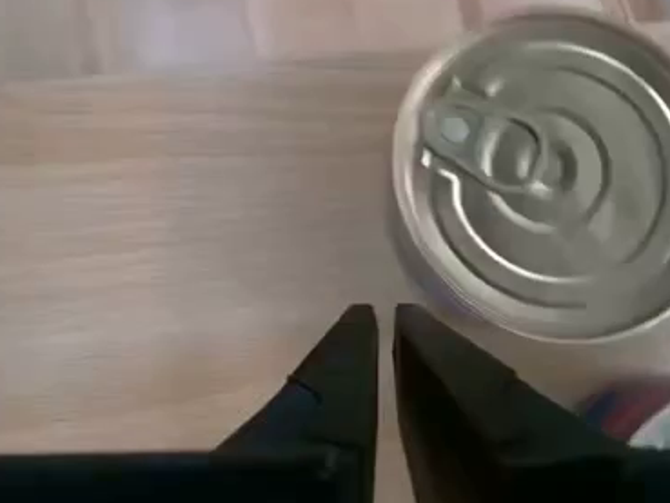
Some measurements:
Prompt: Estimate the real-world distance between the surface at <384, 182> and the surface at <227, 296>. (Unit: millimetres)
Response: 60 mm

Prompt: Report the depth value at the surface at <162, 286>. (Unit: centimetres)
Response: 18.0 cm

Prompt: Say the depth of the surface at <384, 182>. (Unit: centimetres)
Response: 18.7 cm

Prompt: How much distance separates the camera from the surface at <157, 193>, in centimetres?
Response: 18.4 cm

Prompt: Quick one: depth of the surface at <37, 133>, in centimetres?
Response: 18.5 cm

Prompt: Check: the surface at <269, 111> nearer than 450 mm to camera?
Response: yes

